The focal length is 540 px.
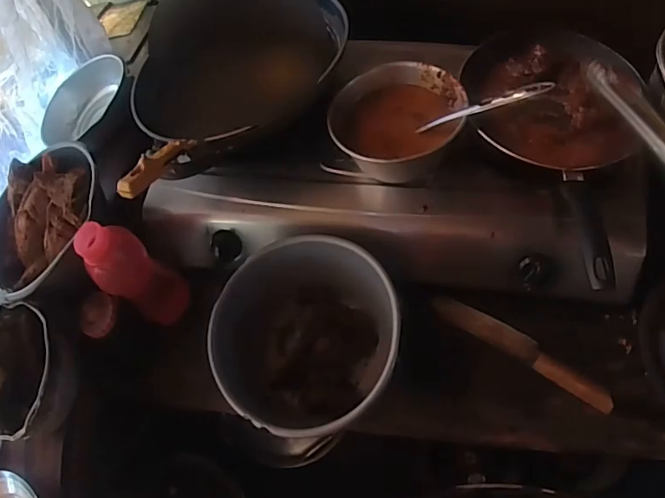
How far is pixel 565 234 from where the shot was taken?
24.44 inches

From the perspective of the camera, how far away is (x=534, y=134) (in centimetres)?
64.3

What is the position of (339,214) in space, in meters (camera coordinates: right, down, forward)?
(0.008, -0.045, 0.716)

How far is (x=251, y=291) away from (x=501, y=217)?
33.4 cm

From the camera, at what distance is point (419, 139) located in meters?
0.655

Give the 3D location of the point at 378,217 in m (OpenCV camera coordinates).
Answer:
(0.060, -0.040, 0.701)

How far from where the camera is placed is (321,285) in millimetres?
739

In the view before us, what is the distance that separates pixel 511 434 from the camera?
61.7 centimetres

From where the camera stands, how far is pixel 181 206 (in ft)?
2.456

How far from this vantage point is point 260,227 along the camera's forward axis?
0.724m

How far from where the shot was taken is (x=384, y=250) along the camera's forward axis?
70.7 cm

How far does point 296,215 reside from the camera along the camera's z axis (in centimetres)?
72.1

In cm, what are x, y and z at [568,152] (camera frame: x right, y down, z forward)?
(28.2, -12.9, 61.3)
